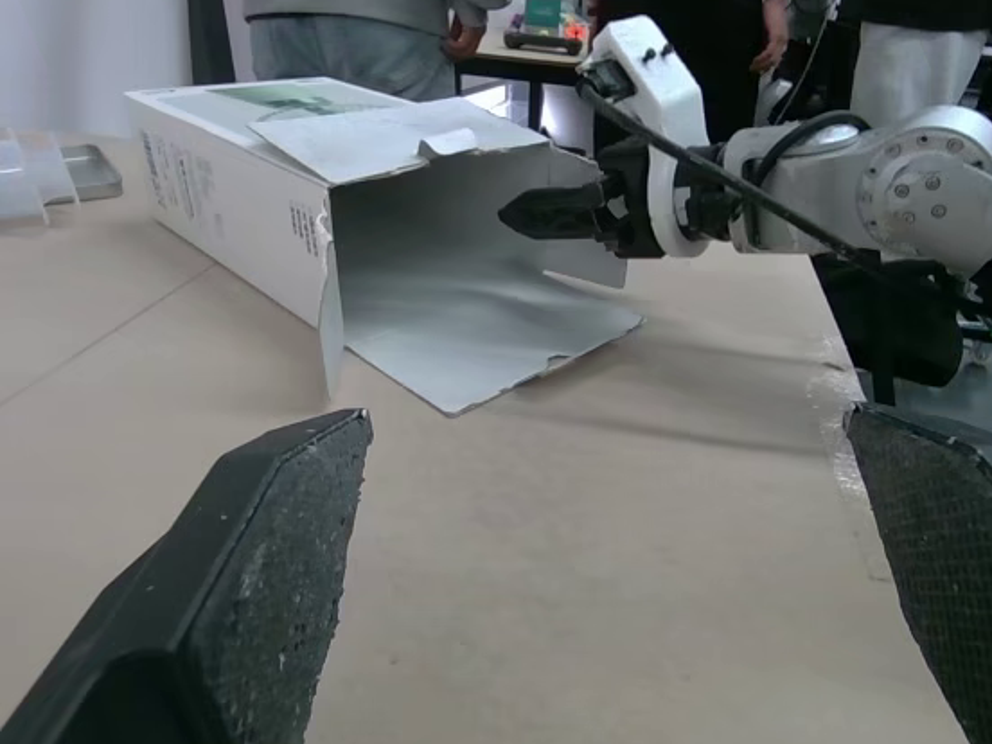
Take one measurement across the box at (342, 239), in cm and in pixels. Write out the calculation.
Actual span ≈ 32.0 cm
Endpoints: (152, 211), (622, 281)
Apparent span = sqrt((622 - 152)^2 + (281 - 211)^2) = 475 px
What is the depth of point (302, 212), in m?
0.34
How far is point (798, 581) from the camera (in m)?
0.24
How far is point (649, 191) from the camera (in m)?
0.36
